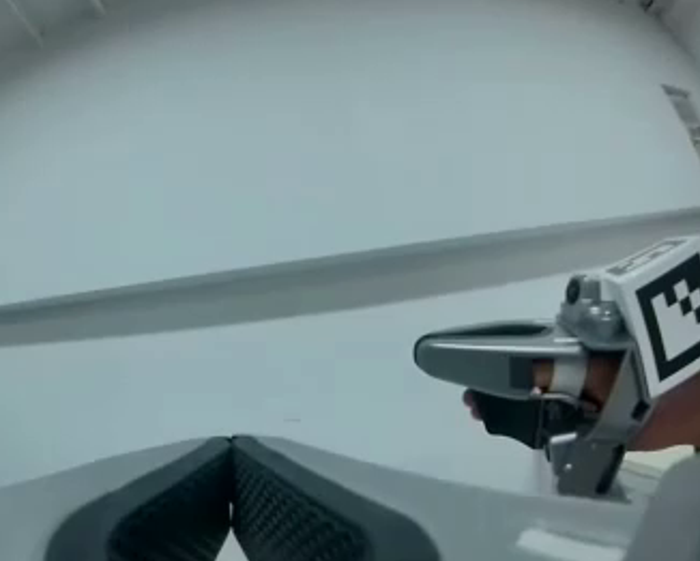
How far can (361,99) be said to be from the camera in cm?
115.6

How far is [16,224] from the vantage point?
82.3 centimetres

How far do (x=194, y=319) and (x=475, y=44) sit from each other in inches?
66.06

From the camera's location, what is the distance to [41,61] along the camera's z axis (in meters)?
0.993

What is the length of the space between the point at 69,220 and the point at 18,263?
29.1 cm

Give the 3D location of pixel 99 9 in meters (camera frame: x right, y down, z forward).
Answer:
(-1.169, -1.499, 1.064)

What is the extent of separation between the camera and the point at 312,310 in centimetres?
112.2

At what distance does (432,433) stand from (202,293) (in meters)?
0.945

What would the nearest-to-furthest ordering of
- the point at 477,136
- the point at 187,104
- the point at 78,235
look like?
the point at 78,235, the point at 187,104, the point at 477,136

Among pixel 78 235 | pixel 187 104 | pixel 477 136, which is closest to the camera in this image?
pixel 78 235

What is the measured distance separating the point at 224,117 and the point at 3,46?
173.1 cm

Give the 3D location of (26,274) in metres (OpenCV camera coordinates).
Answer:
(-1.170, -0.030, 0.800)

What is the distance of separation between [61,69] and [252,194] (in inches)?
51.13

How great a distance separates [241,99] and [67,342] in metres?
1.193

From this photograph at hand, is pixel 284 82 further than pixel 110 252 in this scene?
Yes

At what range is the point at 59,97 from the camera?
0.966 metres

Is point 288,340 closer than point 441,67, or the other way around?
point 288,340

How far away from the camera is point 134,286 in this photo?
2.994ft

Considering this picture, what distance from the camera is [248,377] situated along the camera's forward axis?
3.399 ft

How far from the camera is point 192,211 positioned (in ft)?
3.161

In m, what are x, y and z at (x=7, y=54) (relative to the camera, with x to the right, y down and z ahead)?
(-1.877, -1.445, 0.968)

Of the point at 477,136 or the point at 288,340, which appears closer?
the point at 288,340

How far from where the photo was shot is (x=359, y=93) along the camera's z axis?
1.161m
